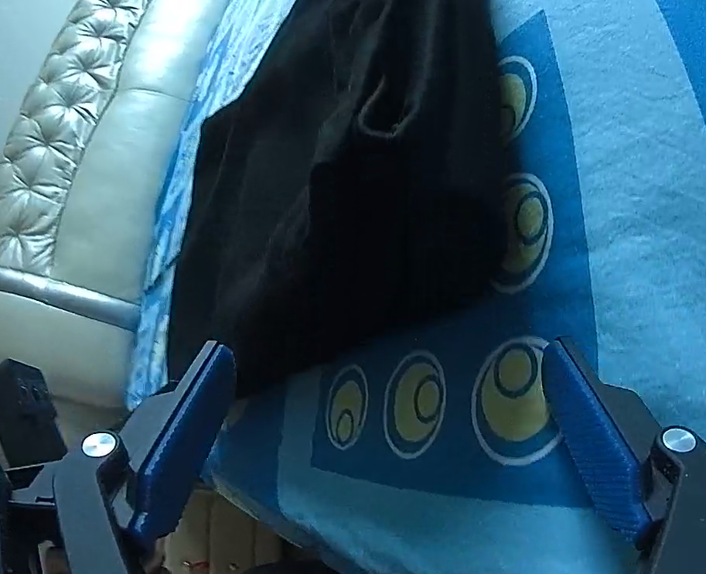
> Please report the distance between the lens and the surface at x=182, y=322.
12 inches
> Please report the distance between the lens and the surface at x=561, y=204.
5 inches
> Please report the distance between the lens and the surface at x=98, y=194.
42 inches
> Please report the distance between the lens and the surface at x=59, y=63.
44 inches
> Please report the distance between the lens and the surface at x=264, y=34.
23 inches
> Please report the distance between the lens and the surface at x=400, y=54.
5 inches
